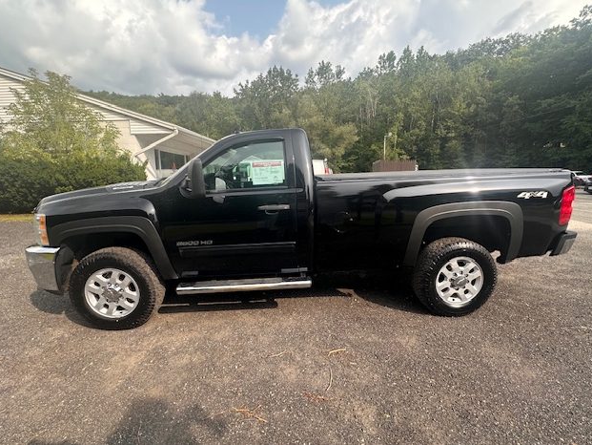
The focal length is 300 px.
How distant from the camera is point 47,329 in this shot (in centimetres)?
313

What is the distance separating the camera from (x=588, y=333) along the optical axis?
2821 millimetres

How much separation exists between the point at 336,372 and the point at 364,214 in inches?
58.7

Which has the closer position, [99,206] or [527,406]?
[527,406]

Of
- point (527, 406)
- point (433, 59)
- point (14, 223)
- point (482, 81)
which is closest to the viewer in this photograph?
point (527, 406)

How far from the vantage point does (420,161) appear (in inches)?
1920

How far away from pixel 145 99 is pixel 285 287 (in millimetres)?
81347

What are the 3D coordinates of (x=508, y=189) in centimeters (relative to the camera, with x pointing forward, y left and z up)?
(305, -215, 33)

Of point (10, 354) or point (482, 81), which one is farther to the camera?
point (482, 81)

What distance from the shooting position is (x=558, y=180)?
10.1 feet

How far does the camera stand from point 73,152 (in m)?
10.3

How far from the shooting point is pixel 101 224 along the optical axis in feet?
9.75

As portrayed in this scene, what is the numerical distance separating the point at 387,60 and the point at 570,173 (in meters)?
86.1

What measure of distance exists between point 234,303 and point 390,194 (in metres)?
2.12

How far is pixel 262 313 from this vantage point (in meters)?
3.31

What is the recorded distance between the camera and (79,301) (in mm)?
3036

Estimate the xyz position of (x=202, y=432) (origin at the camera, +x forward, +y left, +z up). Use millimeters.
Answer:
(1907, 584, -1310)

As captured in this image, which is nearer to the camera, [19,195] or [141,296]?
[141,296]

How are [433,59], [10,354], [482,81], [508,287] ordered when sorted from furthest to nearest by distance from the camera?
[433,59] → [482,81] → [508,287] → [10,354]

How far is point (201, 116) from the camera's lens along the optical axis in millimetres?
70805

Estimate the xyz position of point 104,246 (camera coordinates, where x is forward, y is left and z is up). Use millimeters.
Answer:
(3232, 2028, -257)

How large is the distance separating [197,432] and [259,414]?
39cm

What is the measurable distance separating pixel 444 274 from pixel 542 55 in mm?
48124
